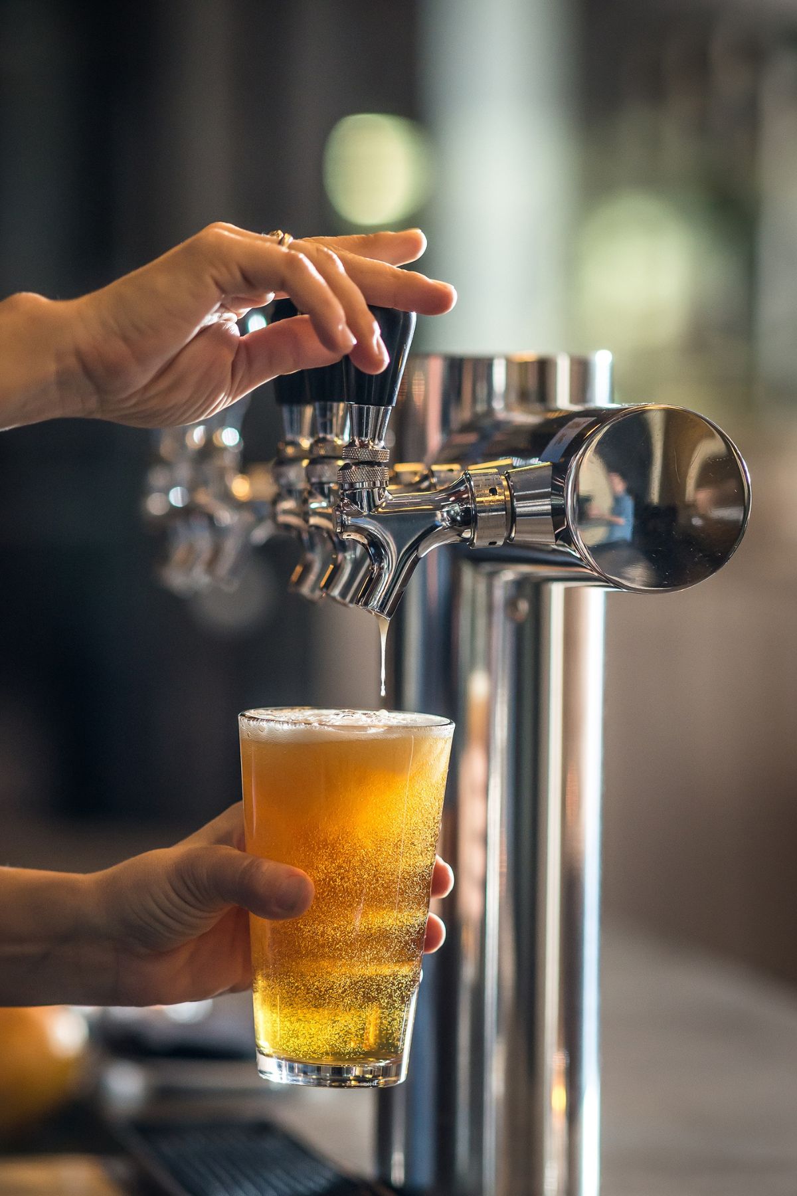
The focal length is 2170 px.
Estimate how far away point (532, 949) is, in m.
1.075
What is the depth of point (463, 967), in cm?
108.3
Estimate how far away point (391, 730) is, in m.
0.859
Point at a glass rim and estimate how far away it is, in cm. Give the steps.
Position in the image: (348, 725)
Endpoints: (238, 715), (453, 723)
Size in the image = √((453 − 238)² + (723 − 715)²) = 215 px
Physical size ≈ 8.7 cm
Depth = focal length × physical size ÷ size in the image = 2170 × 8.7 ÷ 215 = 87.8 cm
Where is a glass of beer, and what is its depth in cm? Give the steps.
Position in the image: (357, 880)
Endpoints: (333, 1085), (351, 711)
Size in the image = √((351 − 333)² + (1085 − 711)²) = 374 px
Physical size ≈ 14.9 cm
Depth = focal length × physical size ÷ size in the image = 2170 × 14.9 ÷ 374 = 86.5 cm
